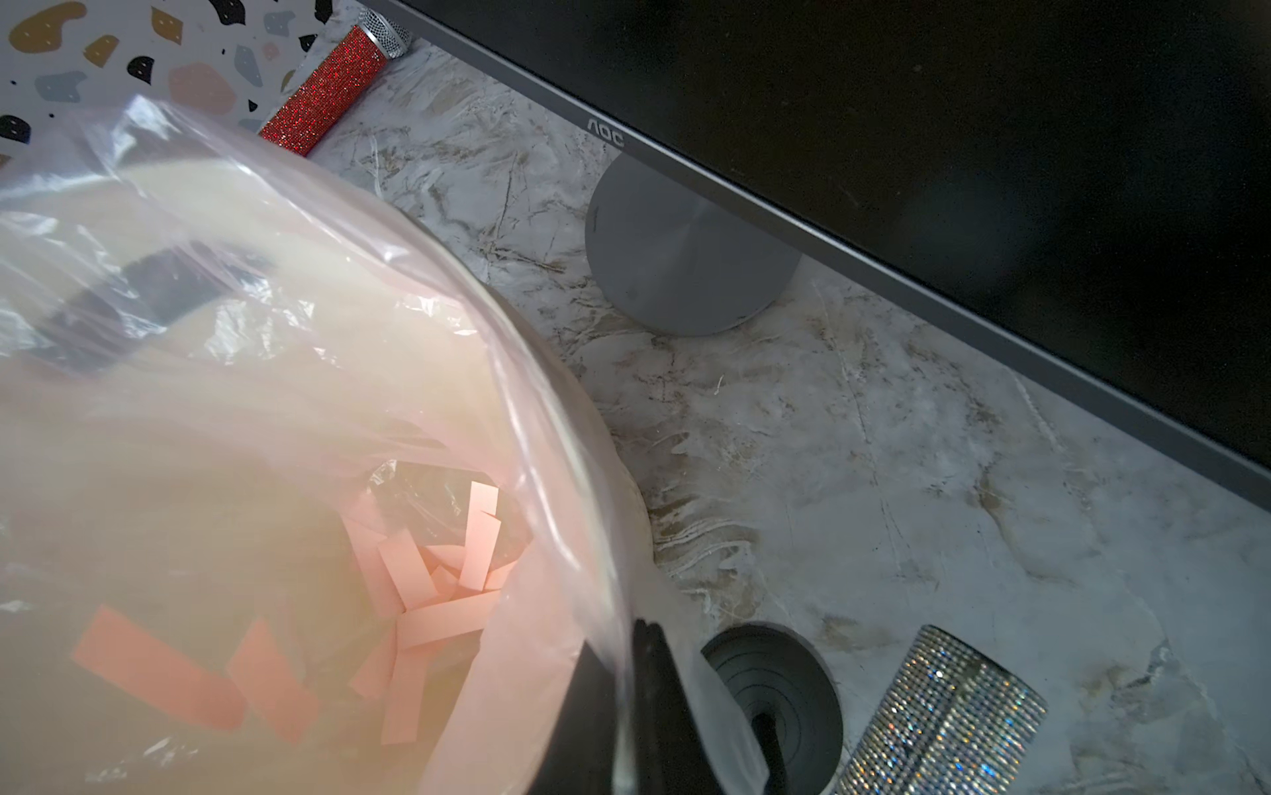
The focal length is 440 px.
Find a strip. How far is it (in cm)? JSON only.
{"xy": [404, 561], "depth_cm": 29.1}
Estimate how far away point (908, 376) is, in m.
0.358
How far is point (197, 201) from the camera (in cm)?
12.8
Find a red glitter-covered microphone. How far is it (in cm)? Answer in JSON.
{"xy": [377, 40], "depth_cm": 48.2}
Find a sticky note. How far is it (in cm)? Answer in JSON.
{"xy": [121, 652], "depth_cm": 17.9}
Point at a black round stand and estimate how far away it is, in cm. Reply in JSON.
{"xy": [690, 271], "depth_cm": 39.6}
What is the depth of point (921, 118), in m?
0.133
